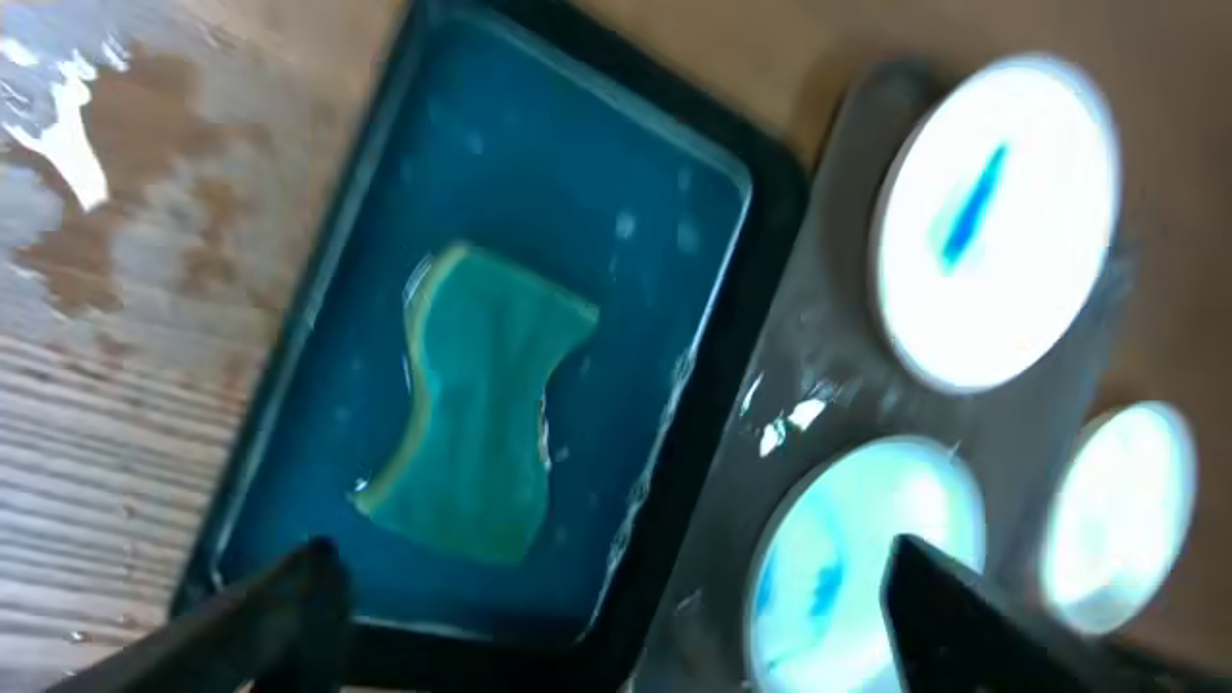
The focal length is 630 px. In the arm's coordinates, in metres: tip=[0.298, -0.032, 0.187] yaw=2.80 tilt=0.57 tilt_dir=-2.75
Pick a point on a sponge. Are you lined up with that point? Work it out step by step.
Sponge: at (472, 428)
Going straight down, the gripper lands at: (432, 401)
Gap right in the image ≈ 0.016 m
Gap up in the image ≈ -0.011 m
Image right, in the arm's axes = (cos(yaw), sin(yaw)) = (cos(2.80), sin(2.80)) = (-0.942, 0.335)
Image up, in the arm's axes = (-sin(yaw), cos(yaw)) = (-0.335, -0.942)
Move = gap right × image right + gap up × image up = 0.016 × (-0.942, 0.335) + (-0.011) × (-0.335, -0.942) = (-0.011, 0.016) m
Goal = tip + move = (0.298, -0.032) + (-0.011, 0.016) = (0.287, -0.016) m
Distance to move = √((-0.011)² + 0.016²) = 0.019 m
Lined up (within 0.02 m)? 0.019 < 0.02, so yes
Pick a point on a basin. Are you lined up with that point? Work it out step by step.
Basin: at (645, 260)
Going straight down, the gripper lands at: (432, 401)
Gap right in the image ≈ 0.104 m
Gap up in the image ≈ 0.058 m
Image right, in the arm's axes = (cos(yaw), sin(yaw)) = (cos(2.80), sin(2.80)) = (-0.942, 0.335)
Image up, in the arm's axes = (-sin(yaw), cos(yaw)) = (-0.335, -0.942)
Move = gap right × image right + gap up × image up = 0.104 × (-0.942, 0.335) + 0.058 × (-0.335, -0.942) = (-0.117, -0.020) m
Goal = tip + move = (0.298, -0.032) + (-0.117, -0.020) = (0.181, -0.052) m
Distance to move = √((-0.117)² + (-0.020)²) = 0.119 m
Lined up (within 0.02 m)? 0.119 ≥ 0.02, so no
